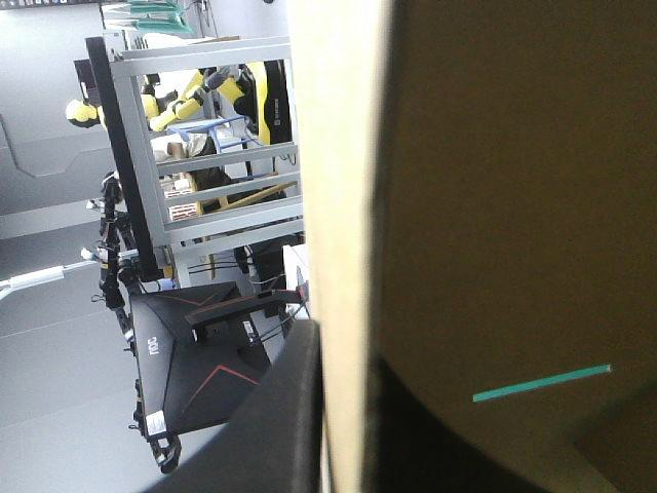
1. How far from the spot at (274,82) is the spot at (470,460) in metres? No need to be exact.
3.8 metres or so.
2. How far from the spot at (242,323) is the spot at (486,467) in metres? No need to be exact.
2.0 metres or so.
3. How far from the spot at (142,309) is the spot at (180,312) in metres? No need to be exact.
0.2 metres or so.
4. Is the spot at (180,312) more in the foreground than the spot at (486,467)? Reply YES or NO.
NO
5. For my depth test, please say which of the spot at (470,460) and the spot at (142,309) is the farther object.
The farther one is the spot at (142,309).
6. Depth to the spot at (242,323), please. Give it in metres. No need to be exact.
2.0 metres.
